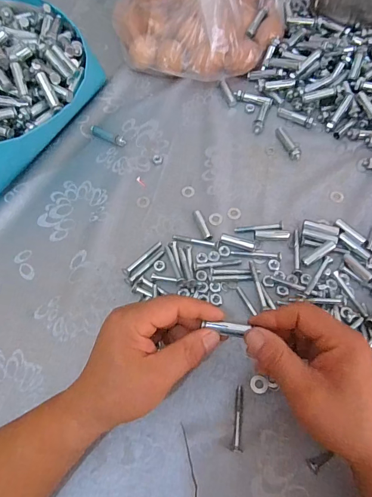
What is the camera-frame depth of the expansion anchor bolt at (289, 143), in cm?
46.3
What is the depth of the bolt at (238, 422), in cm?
32.8
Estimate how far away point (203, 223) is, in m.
0.41
